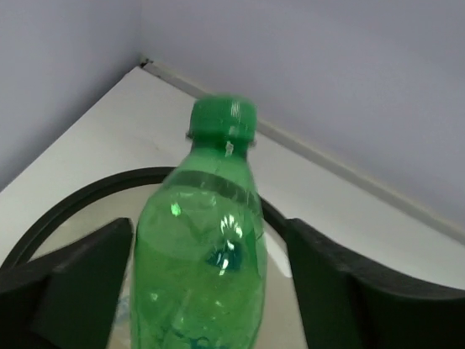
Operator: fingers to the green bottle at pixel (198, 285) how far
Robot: 0.030 m
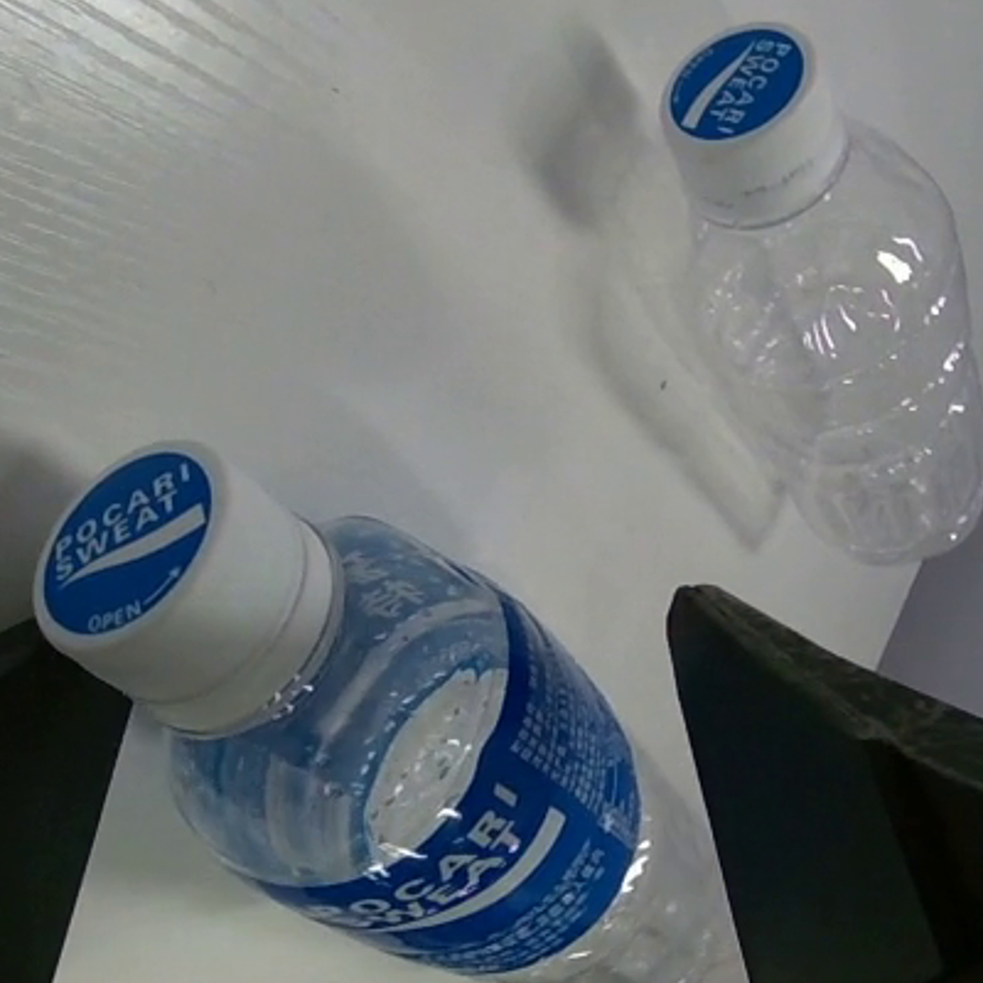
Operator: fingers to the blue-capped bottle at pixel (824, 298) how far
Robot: 0.122 m
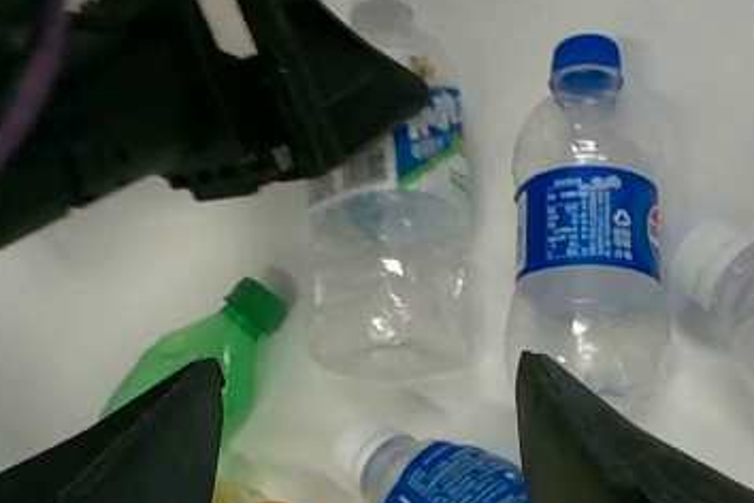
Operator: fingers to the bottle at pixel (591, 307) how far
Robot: 0.178 m
